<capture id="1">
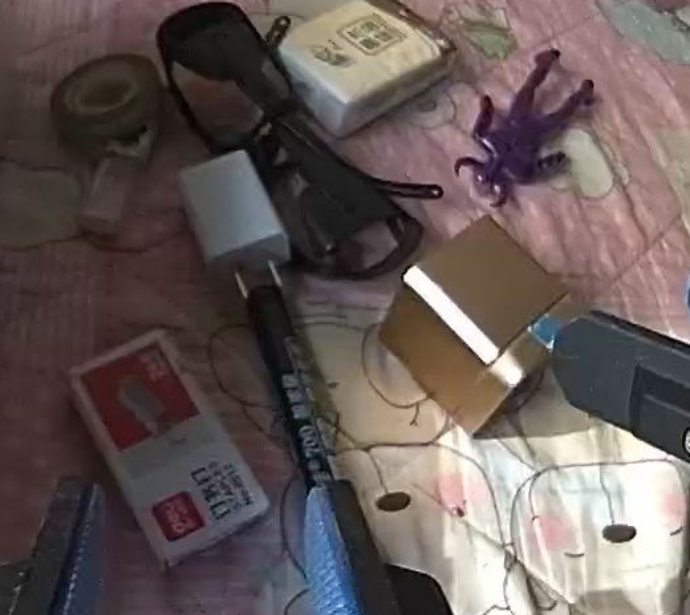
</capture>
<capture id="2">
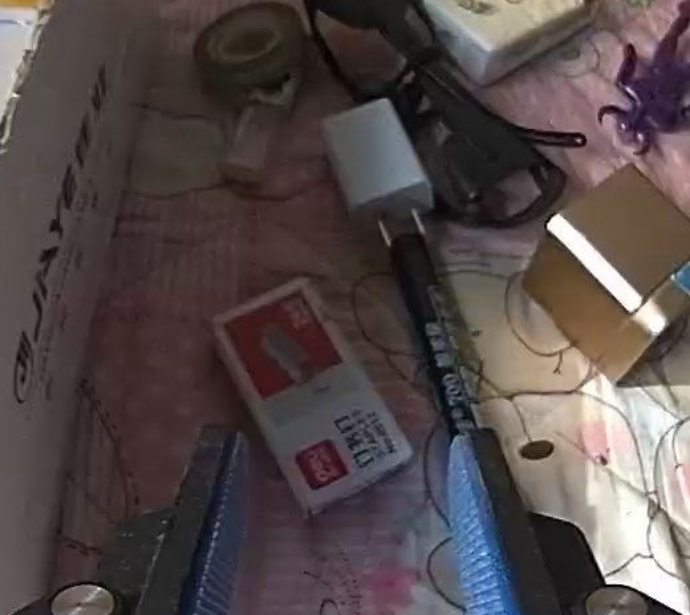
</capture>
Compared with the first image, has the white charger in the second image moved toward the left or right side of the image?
Right.
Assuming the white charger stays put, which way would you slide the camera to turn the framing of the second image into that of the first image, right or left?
Right.
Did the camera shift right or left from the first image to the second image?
Left.
